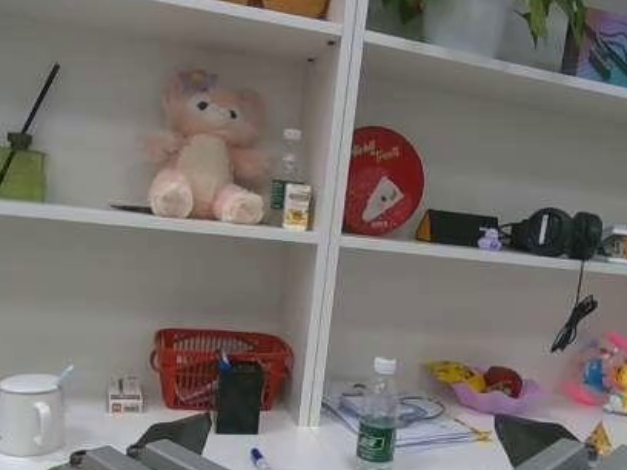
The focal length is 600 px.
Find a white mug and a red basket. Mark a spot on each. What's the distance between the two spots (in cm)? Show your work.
White mug: pixel (29, 429), depth ≈ 82.5 cm
Red basket: pixel (186, 358), depth ≈ 105.4 cm
Gap across the image ≈ 18.0 cm
Depth gap = 105.4 − 82.5 = 22.9 cm
Total distance = √(gap across the image² + depth gap²) = √(18.0² + 22.9²) = 29.1 cm
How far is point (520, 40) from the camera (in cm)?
127.9
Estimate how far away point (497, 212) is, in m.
1.385
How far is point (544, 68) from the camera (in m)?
1.324
